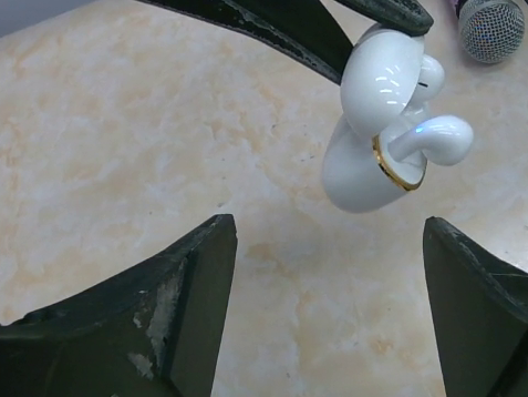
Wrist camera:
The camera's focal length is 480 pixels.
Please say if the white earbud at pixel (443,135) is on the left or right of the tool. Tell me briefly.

Hmm, right.

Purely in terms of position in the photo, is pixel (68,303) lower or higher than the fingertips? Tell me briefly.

Pixel (68,303) is lower in the photo.

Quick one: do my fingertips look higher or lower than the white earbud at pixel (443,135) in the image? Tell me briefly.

The fingertips are lower in the image.

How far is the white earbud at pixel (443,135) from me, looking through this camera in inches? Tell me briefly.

Close to 5 in.

